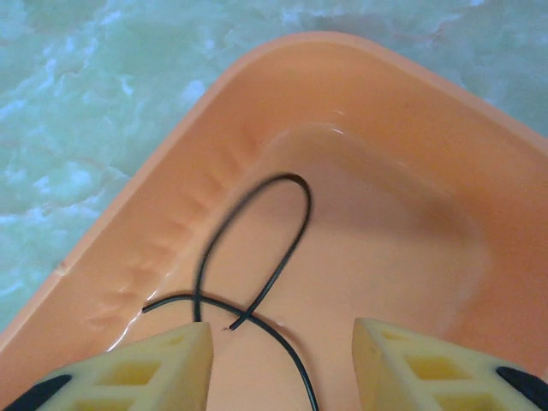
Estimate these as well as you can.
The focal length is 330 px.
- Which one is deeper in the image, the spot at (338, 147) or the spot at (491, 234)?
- The spot at (338, 147)
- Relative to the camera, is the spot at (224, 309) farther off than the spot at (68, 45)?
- No
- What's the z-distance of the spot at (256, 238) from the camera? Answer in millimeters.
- Approximately 189 millimetres
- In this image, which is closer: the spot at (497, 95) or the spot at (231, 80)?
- The spot at (231, 80)
